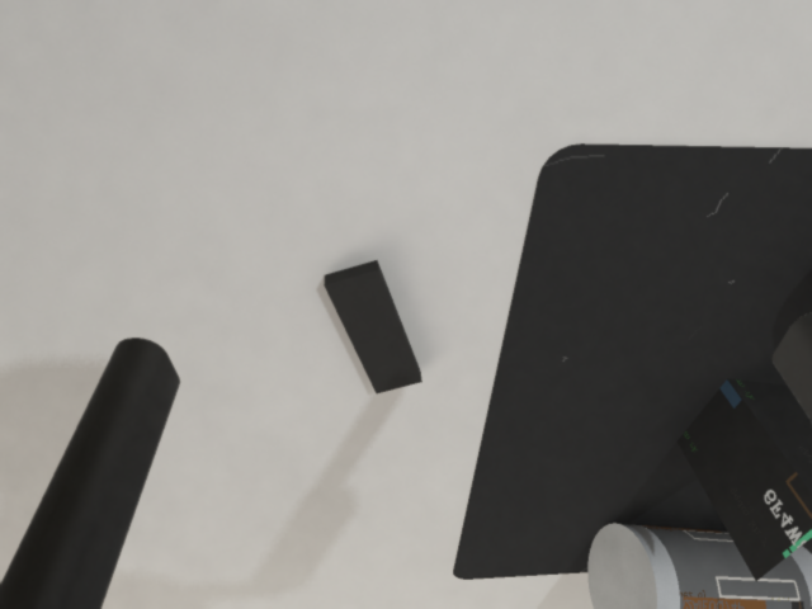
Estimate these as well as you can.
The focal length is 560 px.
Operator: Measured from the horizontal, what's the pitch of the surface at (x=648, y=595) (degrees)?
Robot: 90
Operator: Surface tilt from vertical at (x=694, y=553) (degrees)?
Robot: 5
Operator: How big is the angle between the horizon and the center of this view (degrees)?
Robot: 51
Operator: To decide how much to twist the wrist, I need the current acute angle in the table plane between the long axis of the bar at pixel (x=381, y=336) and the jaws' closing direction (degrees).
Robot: 76
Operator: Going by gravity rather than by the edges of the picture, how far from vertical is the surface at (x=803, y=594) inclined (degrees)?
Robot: 29
